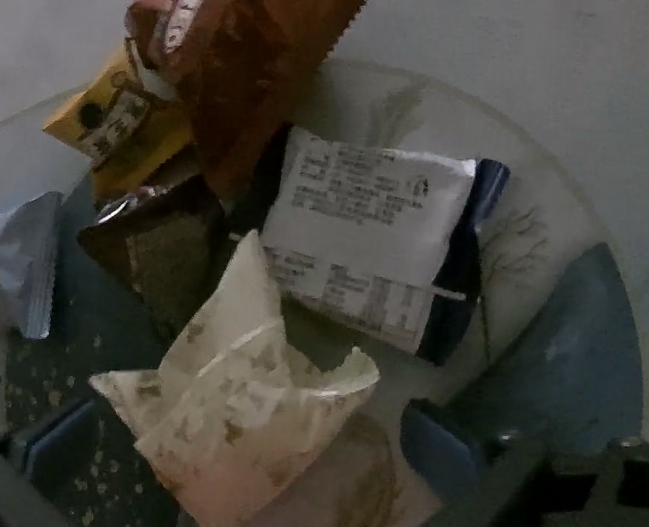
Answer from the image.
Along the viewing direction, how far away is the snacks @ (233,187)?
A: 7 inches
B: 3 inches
A

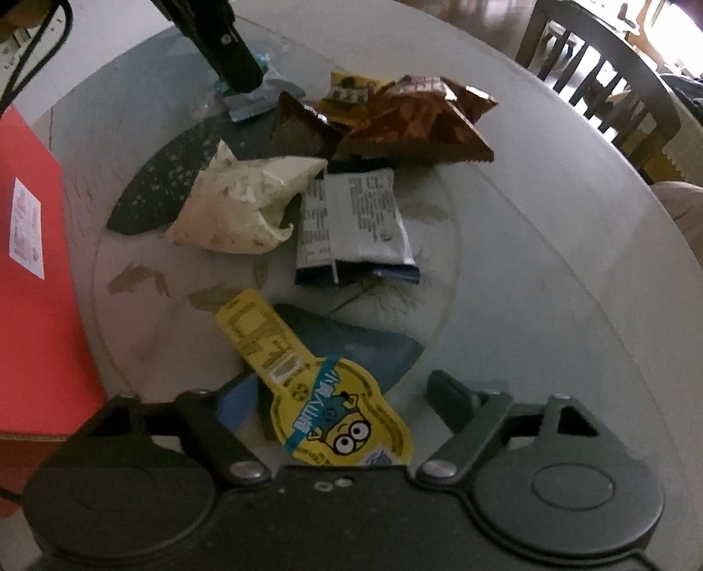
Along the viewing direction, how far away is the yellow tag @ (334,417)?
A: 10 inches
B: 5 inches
B

